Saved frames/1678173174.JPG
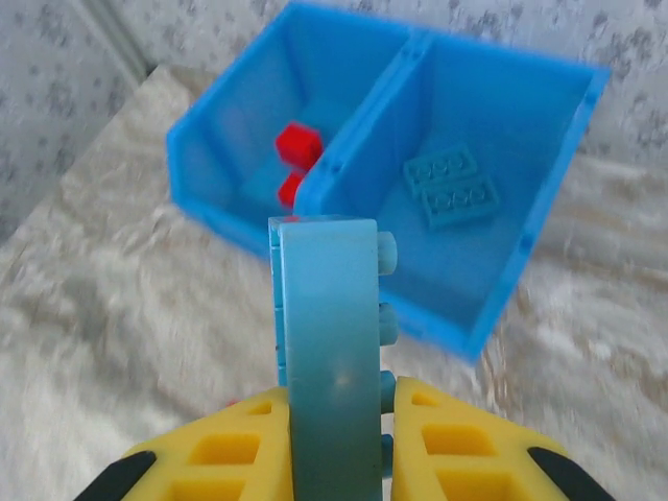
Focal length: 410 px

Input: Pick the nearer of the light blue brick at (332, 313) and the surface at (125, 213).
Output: The light blue brick at (332, 313).
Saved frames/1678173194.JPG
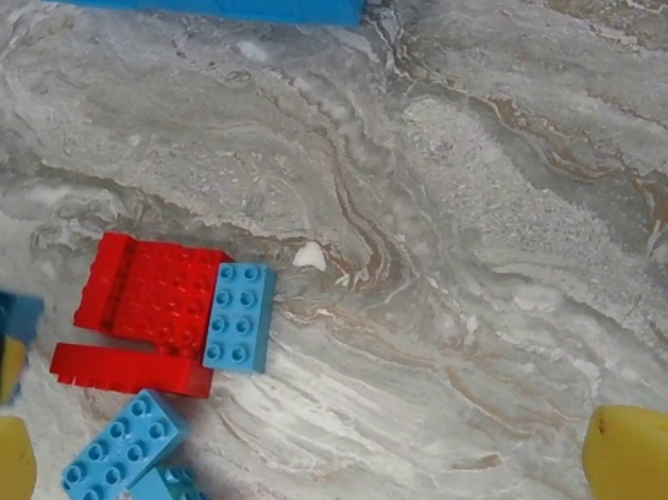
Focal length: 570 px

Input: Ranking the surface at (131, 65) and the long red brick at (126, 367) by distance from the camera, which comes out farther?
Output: The surface at (131, 65).
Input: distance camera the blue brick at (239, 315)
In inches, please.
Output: Approx. 13.1 inches.
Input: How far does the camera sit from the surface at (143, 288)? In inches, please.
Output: Approx. 13.9 inches.
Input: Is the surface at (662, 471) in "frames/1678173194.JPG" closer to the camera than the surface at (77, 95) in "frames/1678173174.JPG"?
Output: Yes.
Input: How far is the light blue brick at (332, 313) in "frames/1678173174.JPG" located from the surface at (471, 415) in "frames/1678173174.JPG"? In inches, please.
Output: Approx. 1.2 inches.
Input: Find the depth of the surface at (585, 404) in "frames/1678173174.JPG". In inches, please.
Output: Approx. 12.1 inches.
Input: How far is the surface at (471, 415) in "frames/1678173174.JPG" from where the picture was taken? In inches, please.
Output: Approx. 2.9 inches.
